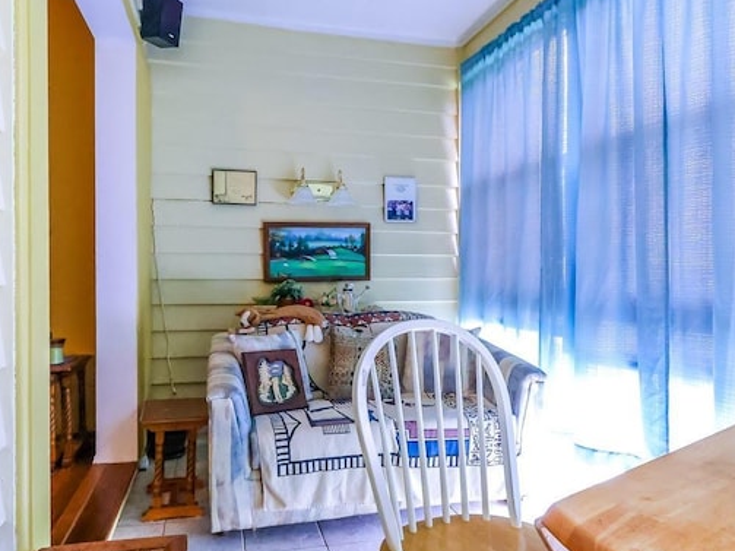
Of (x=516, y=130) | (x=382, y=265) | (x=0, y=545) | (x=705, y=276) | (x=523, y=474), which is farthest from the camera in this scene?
(x=382, y=265)

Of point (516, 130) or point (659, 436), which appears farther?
point (516, 130)

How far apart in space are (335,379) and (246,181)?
1.44 metres

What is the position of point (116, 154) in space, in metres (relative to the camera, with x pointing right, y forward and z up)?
(-1.30, 3.01, 0.63)

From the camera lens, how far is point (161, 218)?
3.61 m

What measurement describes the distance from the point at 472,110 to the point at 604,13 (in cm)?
140

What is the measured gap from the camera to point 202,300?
369 cm

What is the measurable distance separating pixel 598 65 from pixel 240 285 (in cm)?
247

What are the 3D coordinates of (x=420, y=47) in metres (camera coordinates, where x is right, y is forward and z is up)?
(0.38, 4.04, 1.64)

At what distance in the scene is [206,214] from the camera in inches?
145

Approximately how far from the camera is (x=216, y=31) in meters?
3.68

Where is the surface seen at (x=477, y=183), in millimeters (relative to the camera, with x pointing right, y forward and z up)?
(740, 3757, 619)

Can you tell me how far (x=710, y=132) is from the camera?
1916mm

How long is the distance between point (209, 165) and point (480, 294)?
1.95 m

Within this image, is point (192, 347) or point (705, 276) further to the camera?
point (192, 347)

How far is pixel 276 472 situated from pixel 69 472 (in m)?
1.31

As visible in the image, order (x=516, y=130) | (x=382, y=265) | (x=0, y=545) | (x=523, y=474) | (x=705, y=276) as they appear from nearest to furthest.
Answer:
(x=0, y=545), (x=705, y=276), (x=523, y=474), (x=516, y=130), (x=382, y=265)

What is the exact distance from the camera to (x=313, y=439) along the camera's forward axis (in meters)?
2.43

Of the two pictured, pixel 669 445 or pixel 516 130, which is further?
pixel 516 130

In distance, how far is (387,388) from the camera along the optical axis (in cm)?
301

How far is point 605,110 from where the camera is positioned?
8.04 ft

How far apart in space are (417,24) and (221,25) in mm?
1280

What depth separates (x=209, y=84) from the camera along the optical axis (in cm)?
366
